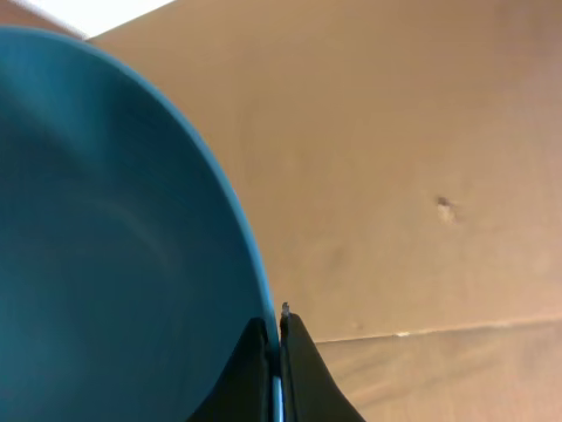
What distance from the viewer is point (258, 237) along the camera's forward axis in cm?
40.7

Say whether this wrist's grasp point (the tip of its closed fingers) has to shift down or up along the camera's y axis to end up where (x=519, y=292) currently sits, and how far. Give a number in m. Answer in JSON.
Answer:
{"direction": "down", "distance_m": 0.036}

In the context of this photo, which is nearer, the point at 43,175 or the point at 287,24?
the point at 43,175

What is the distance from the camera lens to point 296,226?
392mm

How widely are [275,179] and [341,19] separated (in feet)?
0.550

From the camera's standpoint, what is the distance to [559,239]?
322 millimetres

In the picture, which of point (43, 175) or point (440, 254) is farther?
point (440, 254)

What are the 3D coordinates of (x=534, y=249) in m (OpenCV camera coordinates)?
(0.214, 0.032, 0.328)

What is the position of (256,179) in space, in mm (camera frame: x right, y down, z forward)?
(-26, -33, 403)

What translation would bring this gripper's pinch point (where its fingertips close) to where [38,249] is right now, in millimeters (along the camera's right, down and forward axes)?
(-89, -20, 46)

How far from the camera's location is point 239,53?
1.327 ft

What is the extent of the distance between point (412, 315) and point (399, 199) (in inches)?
4.32

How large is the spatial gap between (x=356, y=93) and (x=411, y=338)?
0.781ft

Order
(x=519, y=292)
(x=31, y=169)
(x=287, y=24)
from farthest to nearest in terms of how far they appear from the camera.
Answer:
(x=287, y=24) → (x=519, y=292) → (x=31, y=169)

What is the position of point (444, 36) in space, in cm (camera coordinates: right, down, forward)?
(14.4, -15.3, 33.7)

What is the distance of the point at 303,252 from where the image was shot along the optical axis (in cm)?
39.2

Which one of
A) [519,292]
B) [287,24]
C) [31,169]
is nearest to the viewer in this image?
[31,169]

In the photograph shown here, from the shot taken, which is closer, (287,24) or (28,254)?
(28,254)

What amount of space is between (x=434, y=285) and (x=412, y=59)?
0.679 ft

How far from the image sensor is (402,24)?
34.8 centimetres

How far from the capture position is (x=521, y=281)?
332 millimetres

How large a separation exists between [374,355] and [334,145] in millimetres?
209

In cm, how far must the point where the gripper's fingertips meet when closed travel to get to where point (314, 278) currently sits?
30.0

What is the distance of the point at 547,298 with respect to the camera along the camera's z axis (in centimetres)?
32.8

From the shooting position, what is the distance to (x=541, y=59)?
0.317 m

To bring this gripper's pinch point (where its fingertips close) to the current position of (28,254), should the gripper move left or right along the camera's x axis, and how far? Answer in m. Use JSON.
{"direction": "left", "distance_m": 0.093}

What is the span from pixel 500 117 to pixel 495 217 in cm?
8.5
